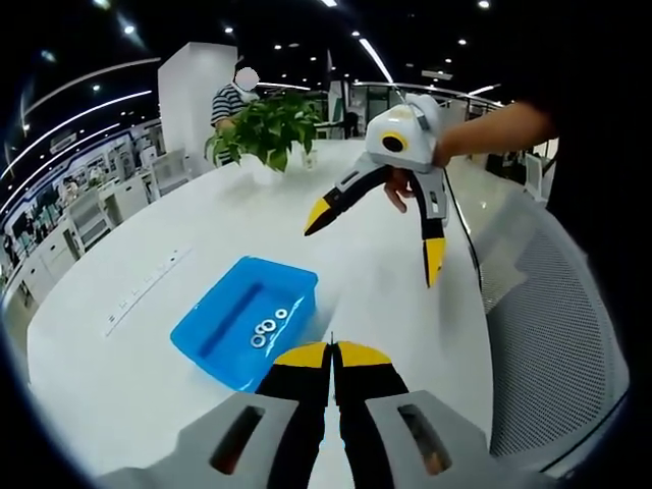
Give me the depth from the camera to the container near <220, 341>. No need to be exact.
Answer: Roughly 23 centimeters from the viewpoint.
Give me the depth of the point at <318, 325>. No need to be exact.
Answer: Roughly 26 centimeters from the viewpoint.
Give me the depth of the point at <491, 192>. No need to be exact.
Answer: Roughly 307 centimeters from the viewpoint.
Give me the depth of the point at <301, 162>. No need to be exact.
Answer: Roughly 99 centimeters from the viewpoint.
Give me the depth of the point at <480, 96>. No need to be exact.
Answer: Roughly 381 centimeters from the viewpoint.
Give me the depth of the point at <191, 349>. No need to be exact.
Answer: Roughly 20 centimeters from the viewpoint.
